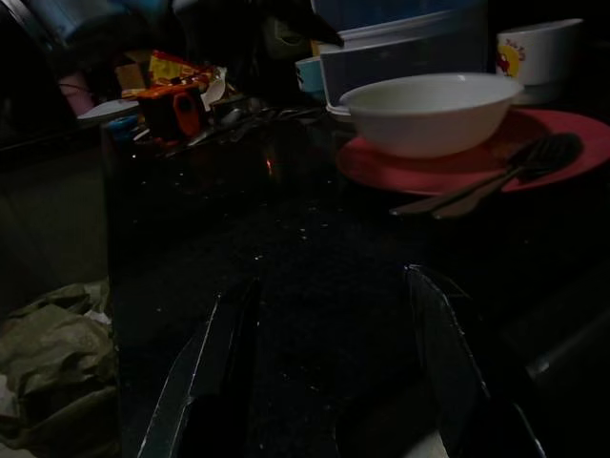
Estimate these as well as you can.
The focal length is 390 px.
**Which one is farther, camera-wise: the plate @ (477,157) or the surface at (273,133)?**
the surface at (273,133)

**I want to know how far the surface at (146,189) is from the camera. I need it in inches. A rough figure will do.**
18in

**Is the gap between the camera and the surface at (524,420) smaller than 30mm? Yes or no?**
no

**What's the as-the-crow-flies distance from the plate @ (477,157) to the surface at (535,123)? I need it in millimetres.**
78mm

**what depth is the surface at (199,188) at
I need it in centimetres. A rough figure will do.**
41cm

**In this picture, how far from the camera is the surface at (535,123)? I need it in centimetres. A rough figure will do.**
35cm

